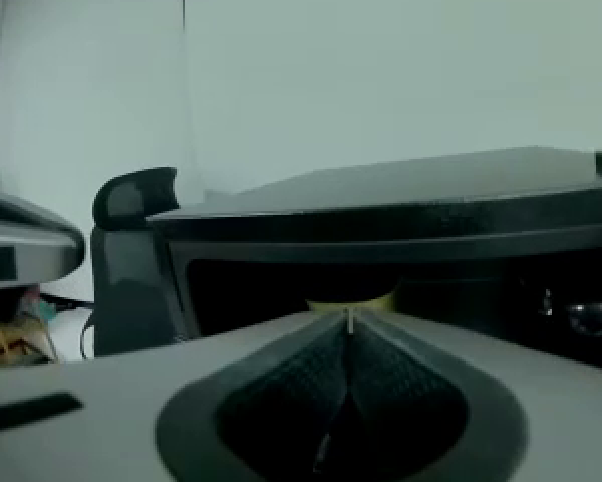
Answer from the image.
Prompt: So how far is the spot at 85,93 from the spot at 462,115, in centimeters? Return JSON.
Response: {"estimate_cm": 149.5}

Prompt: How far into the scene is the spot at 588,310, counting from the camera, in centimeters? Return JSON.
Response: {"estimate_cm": 16.3}

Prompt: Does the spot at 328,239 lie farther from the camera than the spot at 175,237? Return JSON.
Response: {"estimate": false}

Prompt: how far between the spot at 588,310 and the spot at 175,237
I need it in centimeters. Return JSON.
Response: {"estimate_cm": 31.2}

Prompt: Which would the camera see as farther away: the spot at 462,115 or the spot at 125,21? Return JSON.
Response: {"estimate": "spot at 125,21"}

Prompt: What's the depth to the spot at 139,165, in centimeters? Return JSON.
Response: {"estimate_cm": 108.9}

